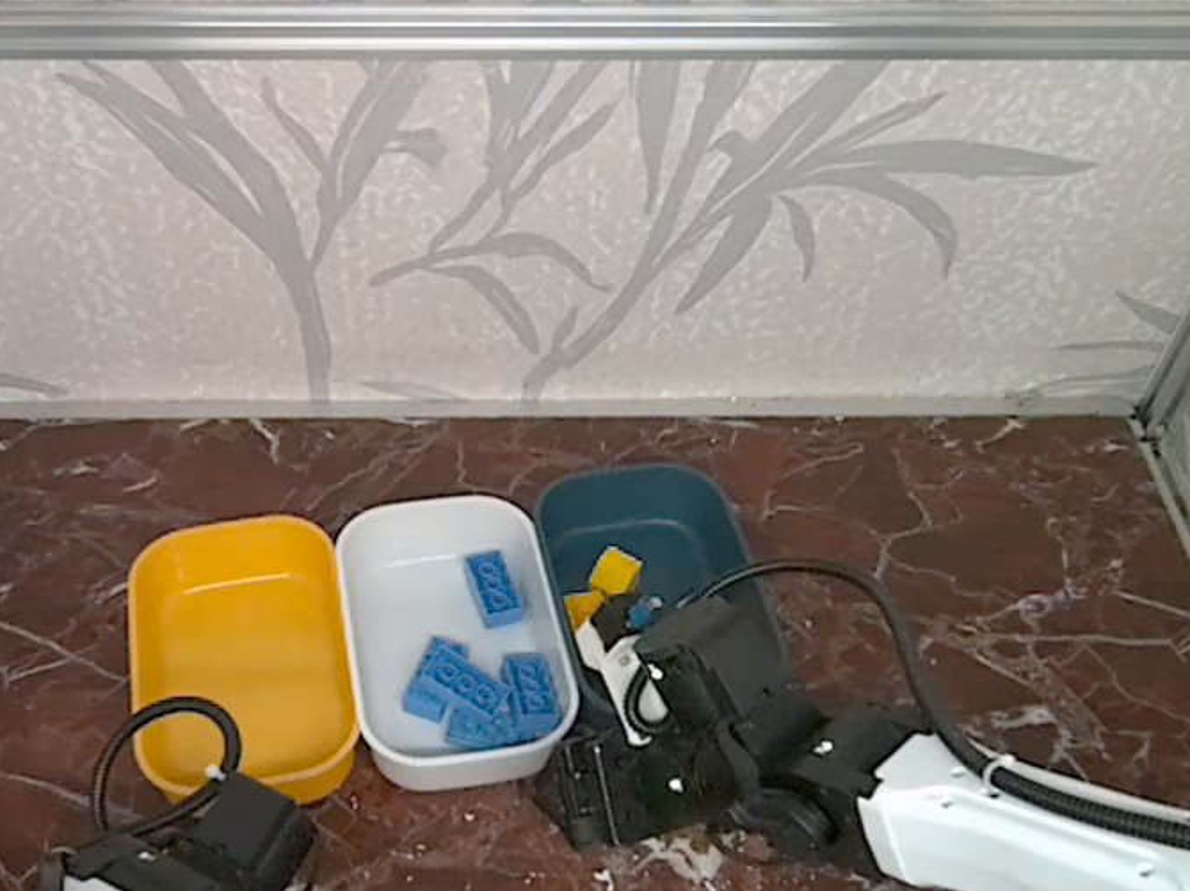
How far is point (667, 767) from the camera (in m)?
0.762
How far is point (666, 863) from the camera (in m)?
0.945
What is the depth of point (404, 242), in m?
1.134
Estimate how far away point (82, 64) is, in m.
1.005
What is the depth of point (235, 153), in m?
1.062
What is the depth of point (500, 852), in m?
0.954
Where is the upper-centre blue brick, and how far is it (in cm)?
(466, 728), 100.4 cm
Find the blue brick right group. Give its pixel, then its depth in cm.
(493, 582), 107.4 cm
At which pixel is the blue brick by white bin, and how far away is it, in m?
(530, 680), 1.009 m
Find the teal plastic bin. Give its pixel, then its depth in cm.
(685, 525), 112.5 cm
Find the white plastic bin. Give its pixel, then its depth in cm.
(406, 582), 109.4 cm
